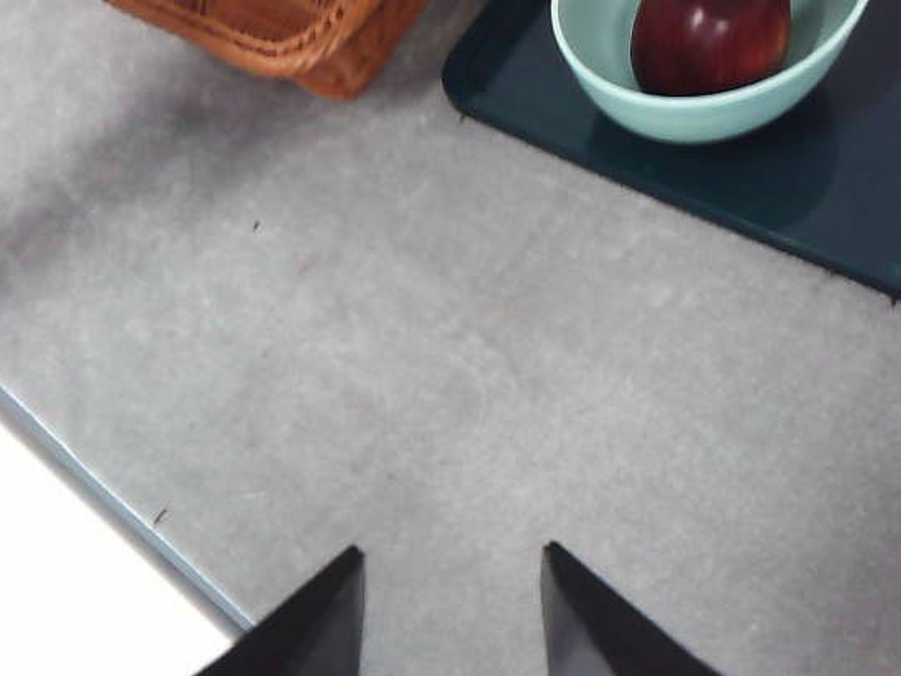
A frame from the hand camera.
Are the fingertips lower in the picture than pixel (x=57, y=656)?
No.

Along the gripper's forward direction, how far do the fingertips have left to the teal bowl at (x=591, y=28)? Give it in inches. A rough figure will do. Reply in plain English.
In the gripper's forward direction, the gap from the tips to the teal bowl at (x=591, y=28) measures 10in.

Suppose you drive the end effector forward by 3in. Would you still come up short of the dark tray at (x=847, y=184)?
yes

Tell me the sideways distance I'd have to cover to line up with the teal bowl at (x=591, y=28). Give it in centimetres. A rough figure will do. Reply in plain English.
The left/right displacement of the teal bowl at (x=591, y=28) relative to the tool tip is 6cm right.

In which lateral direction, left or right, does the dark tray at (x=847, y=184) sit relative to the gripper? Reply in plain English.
Compared with the jaws, the dark tray at (x=847, y=184) is off to the right.

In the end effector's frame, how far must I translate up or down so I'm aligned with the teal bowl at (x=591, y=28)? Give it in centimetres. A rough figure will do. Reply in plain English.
For the arm to point straight at the teal bowl at (x=591, y=28), its up/down shift in the gripper's frame is 10cm up.

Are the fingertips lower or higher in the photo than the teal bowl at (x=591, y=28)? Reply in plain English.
In the photo, the fingertips appear lower than the teal bowl at (x=591, y=28).

